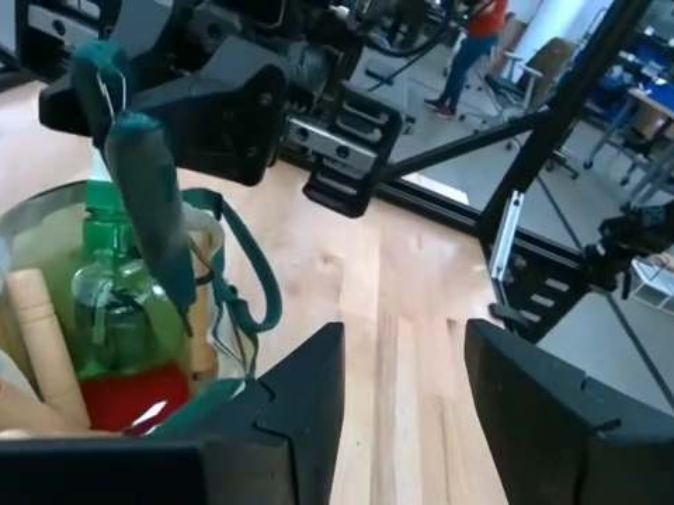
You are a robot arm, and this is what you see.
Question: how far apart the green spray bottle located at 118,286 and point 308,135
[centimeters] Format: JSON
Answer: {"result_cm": 15.5}

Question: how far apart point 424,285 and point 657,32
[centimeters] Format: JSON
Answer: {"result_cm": 594.2}

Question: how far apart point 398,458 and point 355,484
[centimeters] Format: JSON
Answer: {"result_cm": 5.0}

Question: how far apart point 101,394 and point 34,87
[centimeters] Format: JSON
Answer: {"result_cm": 54.8}

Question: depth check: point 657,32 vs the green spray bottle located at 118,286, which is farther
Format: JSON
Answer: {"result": "point 657,32"}

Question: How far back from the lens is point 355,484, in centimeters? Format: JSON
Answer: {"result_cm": 35.2}

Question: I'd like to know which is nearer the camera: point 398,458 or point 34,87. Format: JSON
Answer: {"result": "point 398,458"}

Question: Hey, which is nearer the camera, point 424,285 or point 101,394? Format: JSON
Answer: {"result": "point 101,394"}

